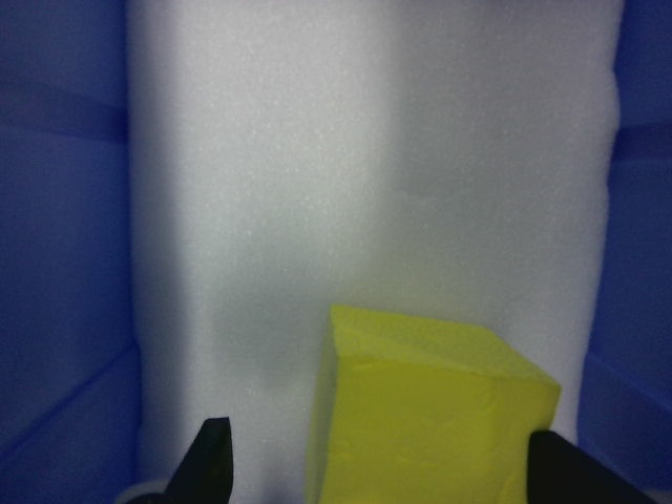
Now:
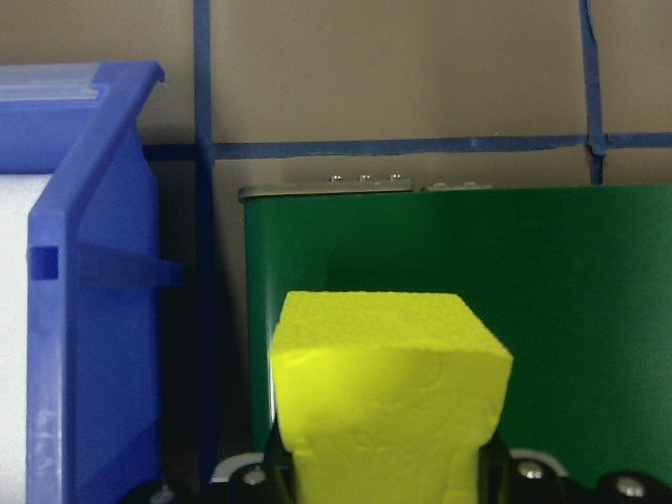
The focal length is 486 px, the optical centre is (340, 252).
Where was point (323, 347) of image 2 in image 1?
moved
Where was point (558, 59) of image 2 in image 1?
out of view
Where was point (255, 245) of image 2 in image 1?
out of view
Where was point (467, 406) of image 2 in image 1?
moved
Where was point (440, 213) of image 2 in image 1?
out of view
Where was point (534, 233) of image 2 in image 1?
out of view
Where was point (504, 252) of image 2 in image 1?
out of view
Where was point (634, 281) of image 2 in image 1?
out of view
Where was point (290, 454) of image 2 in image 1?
moved
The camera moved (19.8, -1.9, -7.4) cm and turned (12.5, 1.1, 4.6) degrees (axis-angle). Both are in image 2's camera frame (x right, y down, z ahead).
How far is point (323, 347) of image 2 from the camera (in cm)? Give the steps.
In image 1: it moved, so can't triangulate
Depth ≈ 11.8 cm
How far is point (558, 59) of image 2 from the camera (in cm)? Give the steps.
In image 1: out of view, so can't triangulate
Depth ≈ 30.6 cm
